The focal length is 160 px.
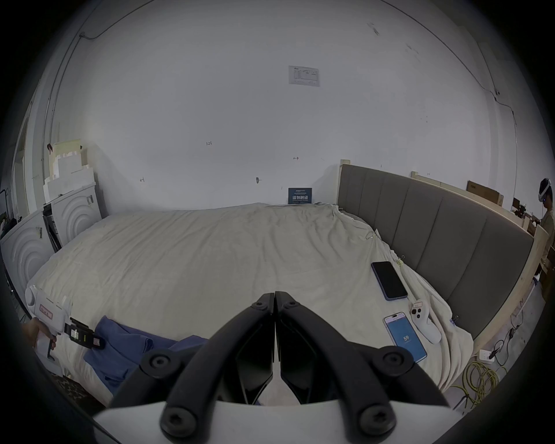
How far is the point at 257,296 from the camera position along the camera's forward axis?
16.22 inches

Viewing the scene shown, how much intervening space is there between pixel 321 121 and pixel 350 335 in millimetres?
1216

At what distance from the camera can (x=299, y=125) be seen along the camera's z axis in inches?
39.65

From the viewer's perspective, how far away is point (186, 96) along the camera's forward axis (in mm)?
833

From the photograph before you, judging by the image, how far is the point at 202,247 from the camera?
24.44 inches

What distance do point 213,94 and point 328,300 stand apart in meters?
1.326

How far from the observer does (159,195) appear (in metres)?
1.094

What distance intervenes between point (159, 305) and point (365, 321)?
54.4cm

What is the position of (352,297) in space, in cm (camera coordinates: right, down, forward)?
(20.3, 20.4, 38.9)

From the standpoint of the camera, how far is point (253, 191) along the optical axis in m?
1.165

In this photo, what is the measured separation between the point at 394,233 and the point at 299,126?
905 millimetres

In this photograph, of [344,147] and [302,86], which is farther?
[344,147]

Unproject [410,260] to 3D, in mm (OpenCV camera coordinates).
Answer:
(458, 132, 439)

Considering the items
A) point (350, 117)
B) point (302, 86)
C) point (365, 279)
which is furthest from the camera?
point (350, 117)

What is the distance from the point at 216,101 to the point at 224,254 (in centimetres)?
102.9

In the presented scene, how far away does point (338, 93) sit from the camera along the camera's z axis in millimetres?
914

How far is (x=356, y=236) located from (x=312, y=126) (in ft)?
2.701

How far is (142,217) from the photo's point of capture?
932mm

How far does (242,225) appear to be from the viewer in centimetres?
81.9

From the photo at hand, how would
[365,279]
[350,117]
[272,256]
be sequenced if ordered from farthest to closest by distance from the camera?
[350,117] → [272,256] → [365,279]

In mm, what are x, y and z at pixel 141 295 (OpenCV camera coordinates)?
(-418, 223, 353)

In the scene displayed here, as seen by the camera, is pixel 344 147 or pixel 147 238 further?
pixel 344 147

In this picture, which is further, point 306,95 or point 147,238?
point 306,95
